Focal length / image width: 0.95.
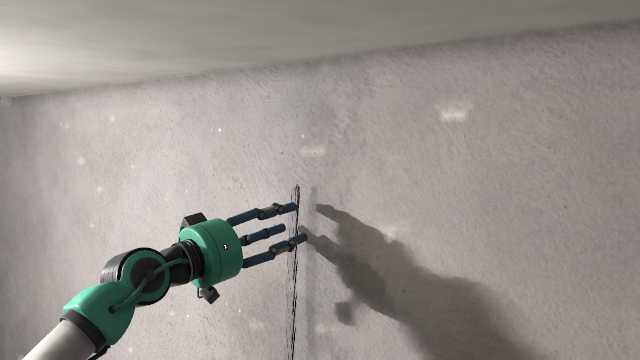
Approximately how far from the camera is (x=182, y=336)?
1.440 meters

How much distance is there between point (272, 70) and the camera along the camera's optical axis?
116.0cm

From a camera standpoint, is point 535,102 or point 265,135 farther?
point 265,135

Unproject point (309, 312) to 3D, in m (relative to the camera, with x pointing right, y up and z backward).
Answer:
(-0.019, -0.243, -1.114)

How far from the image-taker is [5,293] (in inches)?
93.91

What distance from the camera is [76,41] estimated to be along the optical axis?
876 millimetres

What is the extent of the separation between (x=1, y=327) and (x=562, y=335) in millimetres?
2335

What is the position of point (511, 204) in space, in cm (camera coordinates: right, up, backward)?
(25.7, -3.3, -81.5)

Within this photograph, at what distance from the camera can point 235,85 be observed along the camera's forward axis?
4.090 feet

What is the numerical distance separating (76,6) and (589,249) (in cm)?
65.0

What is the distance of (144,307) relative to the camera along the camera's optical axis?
1.569 m

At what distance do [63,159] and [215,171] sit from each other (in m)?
0.834

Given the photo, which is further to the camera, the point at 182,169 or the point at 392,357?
the point at 182,169

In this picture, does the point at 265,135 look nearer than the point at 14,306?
Yes

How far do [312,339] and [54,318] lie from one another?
4.170 ft

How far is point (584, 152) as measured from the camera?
2.436ft

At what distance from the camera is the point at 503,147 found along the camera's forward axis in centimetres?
82.0

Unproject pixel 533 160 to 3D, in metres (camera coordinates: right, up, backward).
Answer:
(0.277, 0.025, -0.790)

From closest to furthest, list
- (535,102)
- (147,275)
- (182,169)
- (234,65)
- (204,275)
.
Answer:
(535,102) → (147,275) → (204,275) → (234,65) → (182,169)

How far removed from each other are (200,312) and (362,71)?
700 mm

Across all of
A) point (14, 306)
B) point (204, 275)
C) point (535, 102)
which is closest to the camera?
point (535, 102)

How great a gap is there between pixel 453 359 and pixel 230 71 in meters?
0.718

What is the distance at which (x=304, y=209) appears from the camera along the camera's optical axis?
3.648 feet
